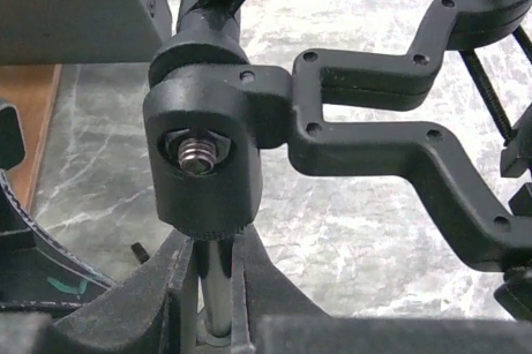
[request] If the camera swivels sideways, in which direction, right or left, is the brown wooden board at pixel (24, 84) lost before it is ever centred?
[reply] Right
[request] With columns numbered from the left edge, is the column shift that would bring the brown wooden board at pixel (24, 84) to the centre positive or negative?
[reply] Positive
